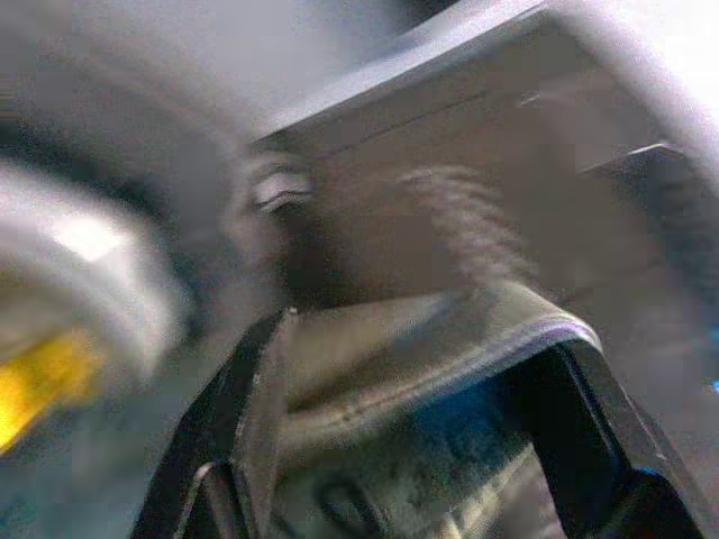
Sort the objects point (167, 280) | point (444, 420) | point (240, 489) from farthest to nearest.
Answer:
point (167, 280) → point (444, 420) → point (240, 489)

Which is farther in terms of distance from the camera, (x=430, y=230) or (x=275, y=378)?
(x=430, y=230)

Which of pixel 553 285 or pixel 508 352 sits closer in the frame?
pixel 508 352

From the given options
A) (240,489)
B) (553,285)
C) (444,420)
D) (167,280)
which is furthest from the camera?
(167,280)

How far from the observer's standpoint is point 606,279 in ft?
1.00

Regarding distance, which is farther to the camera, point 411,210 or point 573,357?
point 411,210

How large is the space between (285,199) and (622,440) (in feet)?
1.08

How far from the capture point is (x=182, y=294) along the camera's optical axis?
0.38 metres

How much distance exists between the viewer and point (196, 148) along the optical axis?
31.4 cm

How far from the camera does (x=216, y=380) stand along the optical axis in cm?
7.8

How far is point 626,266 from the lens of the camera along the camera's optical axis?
11.86 inches

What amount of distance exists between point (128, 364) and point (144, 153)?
0.633ft

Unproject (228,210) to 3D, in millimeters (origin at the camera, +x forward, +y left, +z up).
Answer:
(350, 101, 41)

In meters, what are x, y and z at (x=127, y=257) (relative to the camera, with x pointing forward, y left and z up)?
(0.371, 0.191, 0.005)

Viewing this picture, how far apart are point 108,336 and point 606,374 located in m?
0.41

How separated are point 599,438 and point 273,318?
0.199 ft

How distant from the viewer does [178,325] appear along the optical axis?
0.38 meters

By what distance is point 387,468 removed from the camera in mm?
95

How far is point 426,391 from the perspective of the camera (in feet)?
0.29

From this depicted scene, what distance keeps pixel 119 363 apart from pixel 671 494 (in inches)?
16.43

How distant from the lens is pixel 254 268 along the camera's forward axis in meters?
0.35

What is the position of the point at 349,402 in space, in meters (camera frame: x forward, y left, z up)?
(0.089, 0.002, -0.027)

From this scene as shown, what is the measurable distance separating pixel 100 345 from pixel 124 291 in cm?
5.7
